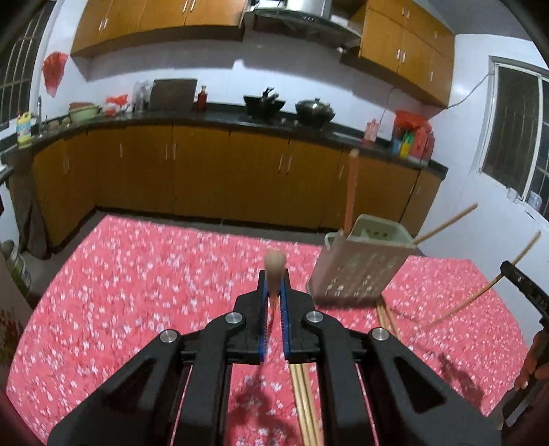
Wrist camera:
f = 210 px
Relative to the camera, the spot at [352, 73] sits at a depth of 1508 mm.
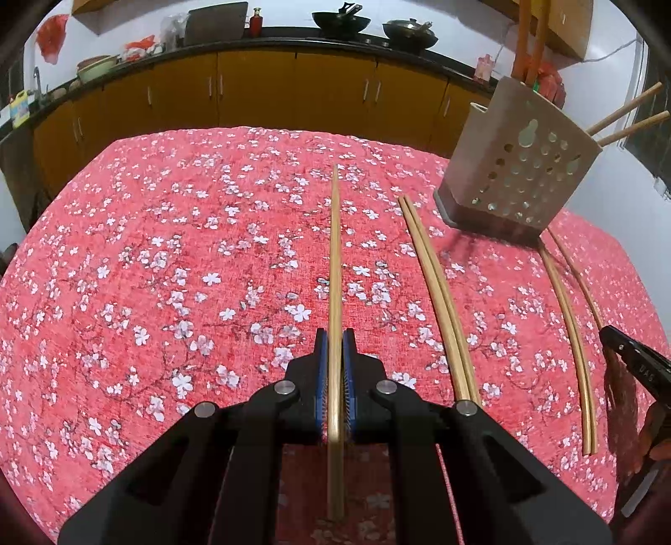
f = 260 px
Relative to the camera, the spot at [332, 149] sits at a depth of 269 mm.
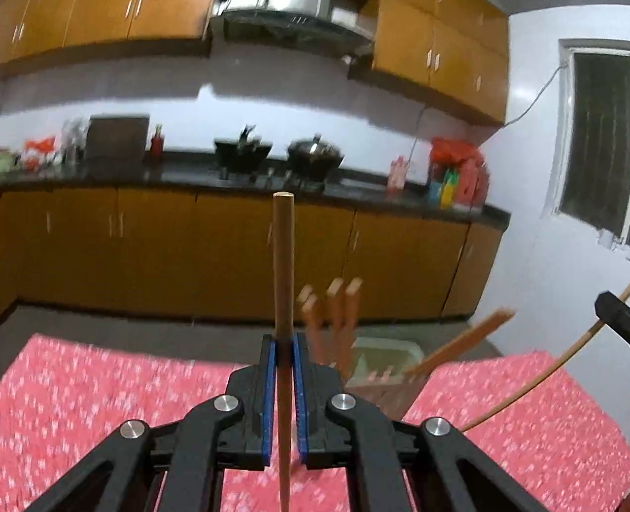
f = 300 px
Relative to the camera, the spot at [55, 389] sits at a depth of 283 mm.
